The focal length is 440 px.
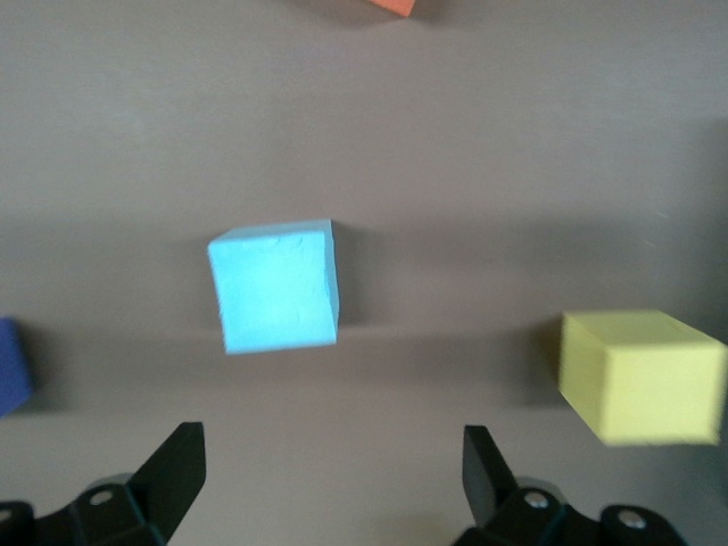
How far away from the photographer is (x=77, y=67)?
258 mm

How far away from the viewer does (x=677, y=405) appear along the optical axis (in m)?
0.249

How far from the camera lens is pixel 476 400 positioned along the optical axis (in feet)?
1.030

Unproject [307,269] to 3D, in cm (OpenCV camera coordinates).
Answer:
(-3.1, -0.3, 22.8)

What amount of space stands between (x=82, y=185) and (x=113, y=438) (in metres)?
0.181

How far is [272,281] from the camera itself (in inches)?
9.02

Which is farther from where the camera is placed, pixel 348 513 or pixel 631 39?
pixel 348 513

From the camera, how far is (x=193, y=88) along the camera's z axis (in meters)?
0.261

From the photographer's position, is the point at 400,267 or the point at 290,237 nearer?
the point at 290,237

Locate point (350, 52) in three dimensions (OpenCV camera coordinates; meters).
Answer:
(-0.009, -0.130, 0.257)

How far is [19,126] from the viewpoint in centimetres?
26.6

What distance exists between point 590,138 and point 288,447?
0.962 ft

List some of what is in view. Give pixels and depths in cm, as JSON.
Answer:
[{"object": "yellow cube", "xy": [643, 377], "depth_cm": 24.5}]

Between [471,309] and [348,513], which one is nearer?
[471,309]

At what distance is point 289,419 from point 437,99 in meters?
0.237

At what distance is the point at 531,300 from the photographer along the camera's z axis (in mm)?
296

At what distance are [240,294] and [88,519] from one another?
14.0 cm

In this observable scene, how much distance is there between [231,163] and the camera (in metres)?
0.272
